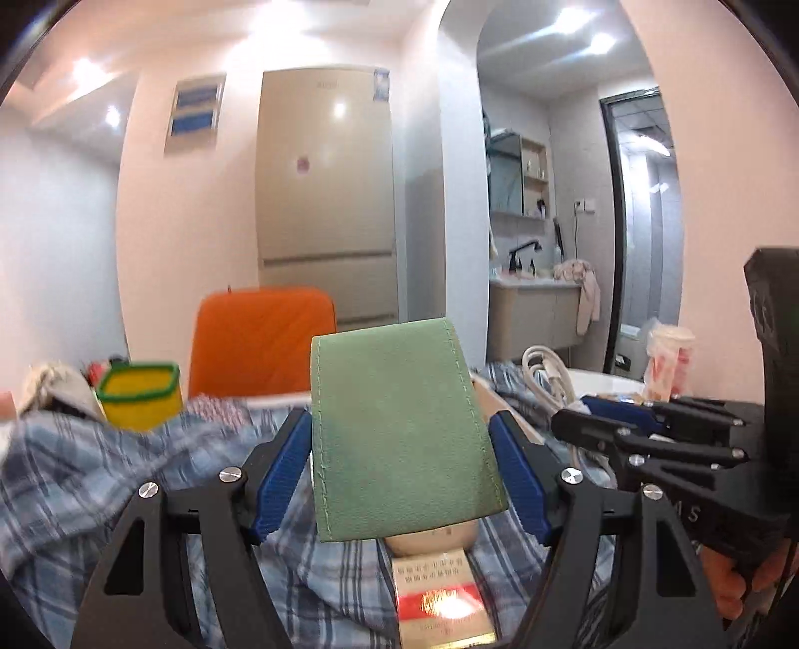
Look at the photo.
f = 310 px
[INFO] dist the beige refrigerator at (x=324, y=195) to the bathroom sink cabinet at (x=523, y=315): 113cm.
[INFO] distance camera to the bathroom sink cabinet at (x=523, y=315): 152cm.
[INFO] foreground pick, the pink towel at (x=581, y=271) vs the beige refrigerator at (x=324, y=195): The beige refrigerator.
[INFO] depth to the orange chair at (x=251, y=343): 57cm.
